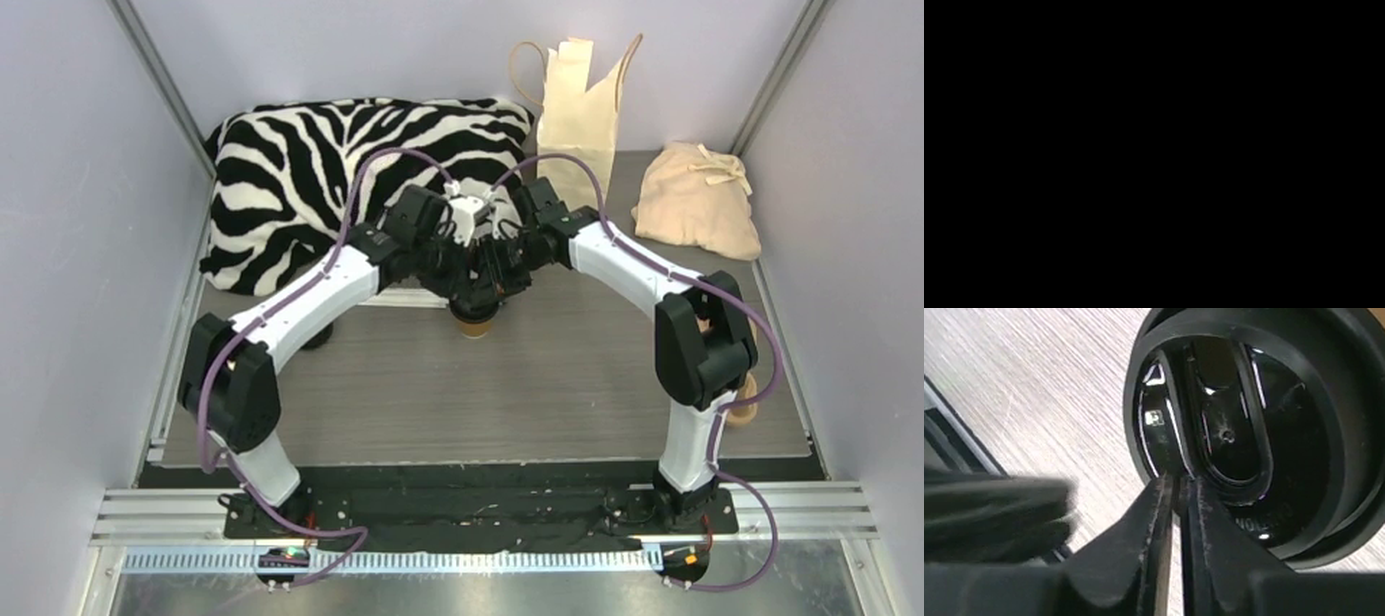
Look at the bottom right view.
> In this wrist-cam shot, is the round black plastic lid at (x=1335, y=441) right of the fingers?
Yes.
> Estimate depth: the round black plastic lid at (x=1335, y=441). (in inches)
4.6
